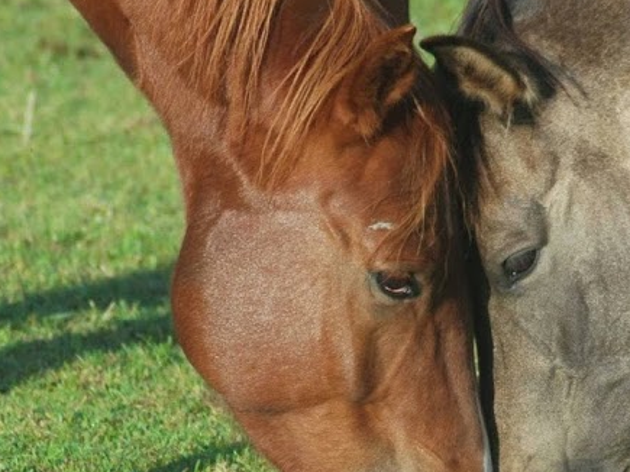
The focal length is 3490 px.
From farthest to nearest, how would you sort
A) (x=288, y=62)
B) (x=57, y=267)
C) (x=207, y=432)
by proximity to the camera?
(x=57, y=267), (x=207, y=432), (x=288, y=62)

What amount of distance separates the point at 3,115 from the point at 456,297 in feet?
33.5

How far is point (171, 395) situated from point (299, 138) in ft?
12.7

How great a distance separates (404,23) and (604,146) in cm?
83

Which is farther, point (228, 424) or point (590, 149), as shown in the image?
point (228, 424)

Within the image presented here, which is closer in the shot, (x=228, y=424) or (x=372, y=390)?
(x=372, y=390)

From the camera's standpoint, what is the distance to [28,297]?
12549 millimetres

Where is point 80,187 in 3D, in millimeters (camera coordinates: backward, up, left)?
(-15250, 211, 1021)

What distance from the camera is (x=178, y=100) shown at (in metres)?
7.11

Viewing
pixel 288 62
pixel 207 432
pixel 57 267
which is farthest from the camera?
pixel 57 267

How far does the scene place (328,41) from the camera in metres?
6.86

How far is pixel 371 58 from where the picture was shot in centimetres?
672

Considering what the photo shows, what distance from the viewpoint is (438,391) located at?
23.9 feet

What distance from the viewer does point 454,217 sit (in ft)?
24.1

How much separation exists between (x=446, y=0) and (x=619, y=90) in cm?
1237

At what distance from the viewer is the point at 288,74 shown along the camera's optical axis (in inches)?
270

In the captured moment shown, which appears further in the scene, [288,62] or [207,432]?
[207,432]

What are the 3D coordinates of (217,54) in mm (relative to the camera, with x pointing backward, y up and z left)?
(-6921, 359, 192)

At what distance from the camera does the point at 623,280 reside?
7.86 m

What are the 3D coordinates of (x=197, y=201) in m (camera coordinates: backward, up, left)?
(-7.19, 0.07, 0.24)

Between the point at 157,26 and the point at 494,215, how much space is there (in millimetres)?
1059

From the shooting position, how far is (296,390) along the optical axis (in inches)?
282

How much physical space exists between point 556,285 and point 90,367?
11.9 feet
